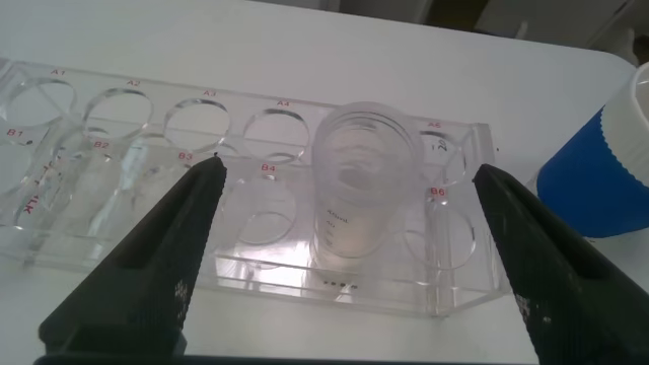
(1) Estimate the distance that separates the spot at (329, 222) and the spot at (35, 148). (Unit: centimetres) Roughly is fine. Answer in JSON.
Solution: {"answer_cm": 13}
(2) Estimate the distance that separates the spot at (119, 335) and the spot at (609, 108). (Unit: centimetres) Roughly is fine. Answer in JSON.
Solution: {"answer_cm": 22}
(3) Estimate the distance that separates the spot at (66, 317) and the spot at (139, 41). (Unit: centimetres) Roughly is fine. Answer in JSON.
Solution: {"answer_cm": 26}
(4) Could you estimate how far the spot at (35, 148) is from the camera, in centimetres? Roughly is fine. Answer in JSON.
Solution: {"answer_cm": 14}
